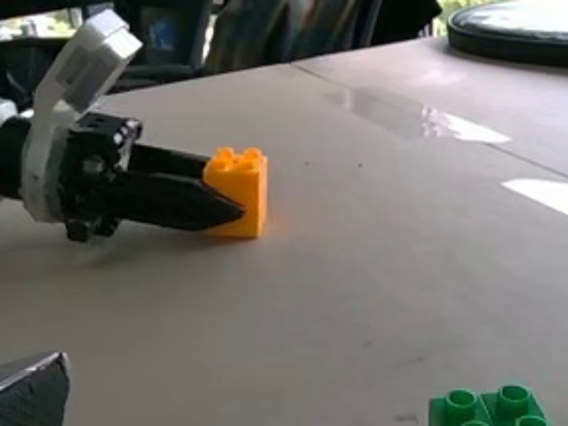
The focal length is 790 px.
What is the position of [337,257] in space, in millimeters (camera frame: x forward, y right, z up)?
(396, 27, -24)

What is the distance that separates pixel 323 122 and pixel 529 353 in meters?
0.342

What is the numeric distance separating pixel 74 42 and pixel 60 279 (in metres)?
0.126

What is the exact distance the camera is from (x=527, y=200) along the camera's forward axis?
0.439m

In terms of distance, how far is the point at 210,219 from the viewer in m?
0.424

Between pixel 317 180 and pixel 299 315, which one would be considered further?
pixel 317 180

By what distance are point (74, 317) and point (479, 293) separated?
186mm

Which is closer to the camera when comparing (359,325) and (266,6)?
(359,325)

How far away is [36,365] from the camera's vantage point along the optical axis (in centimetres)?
9.2

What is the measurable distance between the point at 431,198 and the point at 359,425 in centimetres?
20.8

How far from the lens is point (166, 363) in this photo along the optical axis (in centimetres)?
32.2

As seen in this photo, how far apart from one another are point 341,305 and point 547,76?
414 mm

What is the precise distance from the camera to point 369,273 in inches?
14.83

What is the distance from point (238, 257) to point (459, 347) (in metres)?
0.136

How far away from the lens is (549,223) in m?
0.408

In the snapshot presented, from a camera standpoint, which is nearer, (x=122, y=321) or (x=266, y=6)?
(x=122, y=321)

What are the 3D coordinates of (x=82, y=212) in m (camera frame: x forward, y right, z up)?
(0.420, -0.107, -0.001)

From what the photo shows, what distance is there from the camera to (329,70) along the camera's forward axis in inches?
30.67

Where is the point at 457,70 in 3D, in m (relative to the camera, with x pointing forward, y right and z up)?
(0.735, 0.158, 0.128)

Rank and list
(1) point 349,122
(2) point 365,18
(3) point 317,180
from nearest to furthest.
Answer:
(3) point 317,180, (1) point 349,122, (2) point 365,18

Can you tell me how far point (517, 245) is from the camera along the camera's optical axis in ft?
1.273

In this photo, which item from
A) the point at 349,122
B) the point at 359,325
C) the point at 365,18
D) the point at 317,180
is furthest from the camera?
the point at 365,18

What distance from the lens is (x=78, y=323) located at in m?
0.360
